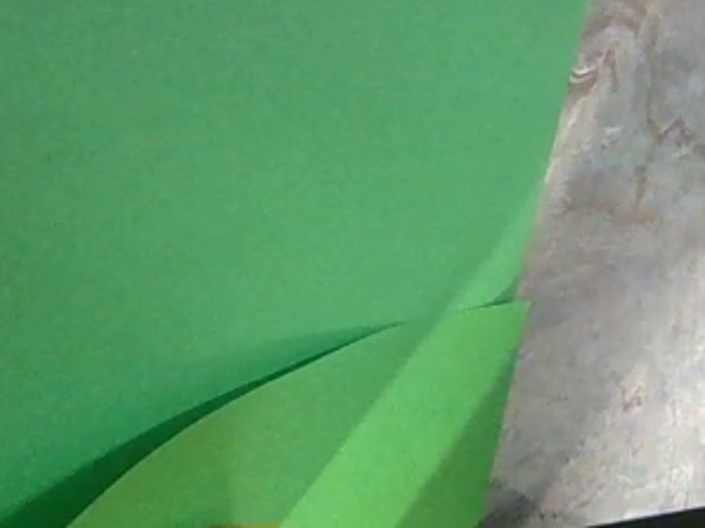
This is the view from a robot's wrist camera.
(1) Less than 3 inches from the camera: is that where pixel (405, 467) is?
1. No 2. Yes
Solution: 1
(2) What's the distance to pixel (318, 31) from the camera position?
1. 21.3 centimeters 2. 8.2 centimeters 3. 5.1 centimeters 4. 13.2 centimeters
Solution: 2
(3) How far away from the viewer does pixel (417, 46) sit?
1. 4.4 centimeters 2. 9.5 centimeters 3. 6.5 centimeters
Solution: 2
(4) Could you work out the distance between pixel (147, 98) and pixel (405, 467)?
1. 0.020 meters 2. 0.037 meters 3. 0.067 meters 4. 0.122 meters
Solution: 3
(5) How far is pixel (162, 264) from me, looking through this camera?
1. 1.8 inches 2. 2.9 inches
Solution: 2
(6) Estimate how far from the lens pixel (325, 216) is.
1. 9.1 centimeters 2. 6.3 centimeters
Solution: 1
